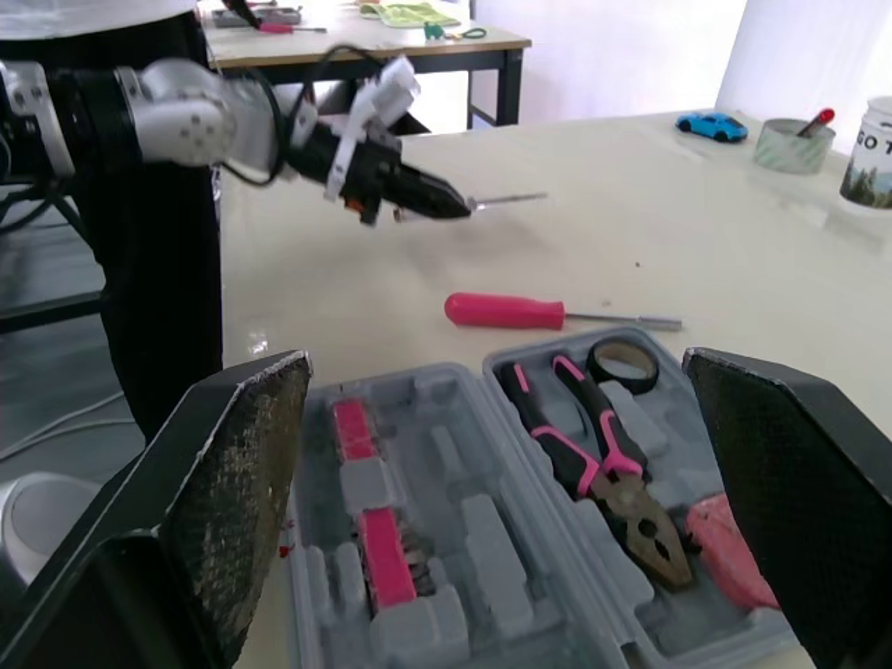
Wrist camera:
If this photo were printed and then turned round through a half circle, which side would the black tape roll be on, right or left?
Left.
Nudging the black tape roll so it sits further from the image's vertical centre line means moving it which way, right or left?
Right.
